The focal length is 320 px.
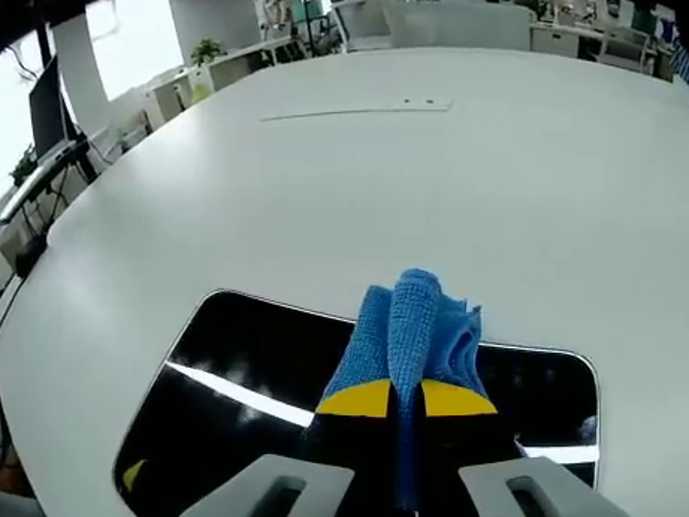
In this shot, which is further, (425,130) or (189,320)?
(425,130)

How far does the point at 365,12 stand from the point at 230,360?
7.305 ft

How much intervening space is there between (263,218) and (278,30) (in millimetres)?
4644

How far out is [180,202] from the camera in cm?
35.3

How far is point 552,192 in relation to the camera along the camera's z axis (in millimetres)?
225

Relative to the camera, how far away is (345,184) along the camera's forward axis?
0.958ft

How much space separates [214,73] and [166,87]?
3.711 ft

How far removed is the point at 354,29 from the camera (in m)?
1.740

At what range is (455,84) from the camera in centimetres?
47.9

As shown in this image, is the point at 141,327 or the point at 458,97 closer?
the point at 141,327

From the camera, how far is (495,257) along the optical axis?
0.625 feet

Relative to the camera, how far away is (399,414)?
9.5 cm

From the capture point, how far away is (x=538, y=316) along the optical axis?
0.152 m

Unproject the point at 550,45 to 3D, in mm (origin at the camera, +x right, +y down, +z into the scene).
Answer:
(1585, -1711, 1684)

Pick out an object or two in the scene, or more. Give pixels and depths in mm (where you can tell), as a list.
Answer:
- dark rectangular mirror (251, 378)
- folded blue cleaning cloth (413, 323): 113 mm
- thin flat strip (347, 109): 456 mm

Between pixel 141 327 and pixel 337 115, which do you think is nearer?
pixel 141 327

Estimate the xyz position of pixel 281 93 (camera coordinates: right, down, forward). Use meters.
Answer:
(-0.156, -0.376, 0.650)

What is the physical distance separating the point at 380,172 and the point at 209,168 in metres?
0.257
